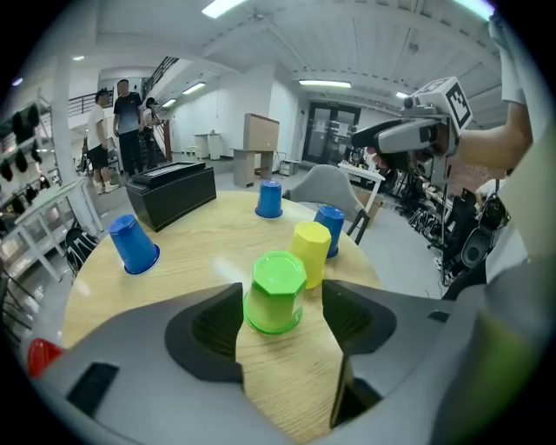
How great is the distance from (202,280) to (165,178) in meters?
0.22

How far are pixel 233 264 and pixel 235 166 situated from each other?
2.52 meters

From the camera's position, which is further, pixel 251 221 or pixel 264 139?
pixel 264 139

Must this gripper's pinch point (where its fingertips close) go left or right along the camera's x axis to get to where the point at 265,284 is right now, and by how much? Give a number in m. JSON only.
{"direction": "left", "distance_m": 0.019}

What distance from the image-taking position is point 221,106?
2784 mm

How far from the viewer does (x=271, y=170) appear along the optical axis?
3.05 metres

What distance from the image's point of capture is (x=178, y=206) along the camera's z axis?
26.3cm

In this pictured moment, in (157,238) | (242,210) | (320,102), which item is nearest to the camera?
(157,238)

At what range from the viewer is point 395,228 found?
1983 mm

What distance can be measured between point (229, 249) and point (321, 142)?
5.36 meters

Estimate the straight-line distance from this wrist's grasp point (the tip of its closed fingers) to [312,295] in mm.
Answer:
87

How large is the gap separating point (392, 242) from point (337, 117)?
4497mm

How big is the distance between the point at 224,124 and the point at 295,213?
4064mm

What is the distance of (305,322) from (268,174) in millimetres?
3194

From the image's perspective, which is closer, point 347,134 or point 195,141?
point 195,141

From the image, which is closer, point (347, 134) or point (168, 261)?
point (168, 261)

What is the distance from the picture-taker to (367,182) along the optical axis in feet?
6.23

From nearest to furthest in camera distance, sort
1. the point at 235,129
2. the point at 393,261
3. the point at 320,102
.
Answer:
the point at 393,261, the point at 235,129, the point at 320,102

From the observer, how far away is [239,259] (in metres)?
0.21

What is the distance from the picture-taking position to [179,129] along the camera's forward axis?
12.137 feet

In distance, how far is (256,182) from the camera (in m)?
2.87

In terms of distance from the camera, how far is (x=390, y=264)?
4.041 ft

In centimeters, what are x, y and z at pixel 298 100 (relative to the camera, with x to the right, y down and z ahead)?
(56.9, -368.5, 319.1)

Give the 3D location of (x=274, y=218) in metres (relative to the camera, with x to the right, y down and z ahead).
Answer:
(-0.014, -0.004, 0.325)

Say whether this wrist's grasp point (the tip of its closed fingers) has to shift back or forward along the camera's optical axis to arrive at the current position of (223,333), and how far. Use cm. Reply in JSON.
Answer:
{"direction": "back", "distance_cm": 5.6}

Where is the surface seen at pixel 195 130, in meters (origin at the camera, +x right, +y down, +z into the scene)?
(-2.806, -2.988, 3.448)

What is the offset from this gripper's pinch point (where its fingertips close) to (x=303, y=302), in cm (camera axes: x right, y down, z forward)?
(2.4, 5.7, 4.8)
